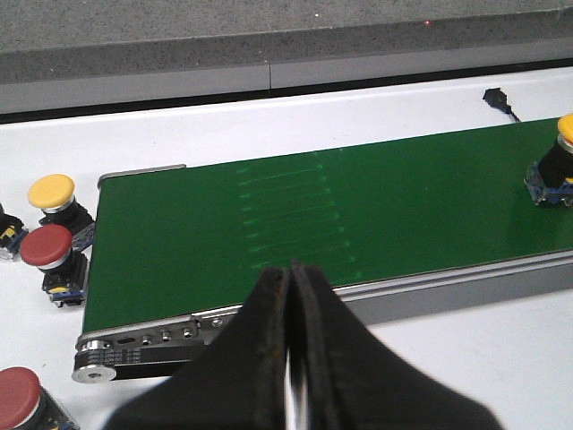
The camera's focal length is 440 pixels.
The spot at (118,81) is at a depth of 546 mm.
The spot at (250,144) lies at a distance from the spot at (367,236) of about 227 mm.
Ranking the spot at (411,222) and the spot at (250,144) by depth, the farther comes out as the spot at (250,144).
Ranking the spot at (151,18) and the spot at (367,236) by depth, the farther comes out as the spot at (151,18).
